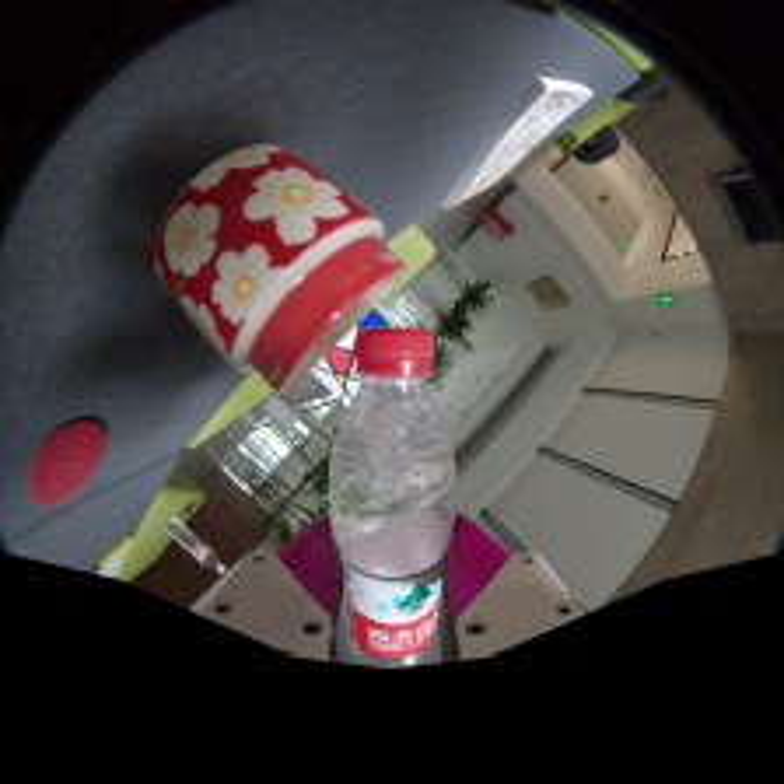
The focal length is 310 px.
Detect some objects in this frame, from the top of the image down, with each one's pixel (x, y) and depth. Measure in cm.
1. red floral ceramic cup: [271, 260]; 8.2 cm
2. green potted plant: [456, 320]; 592.3 cm

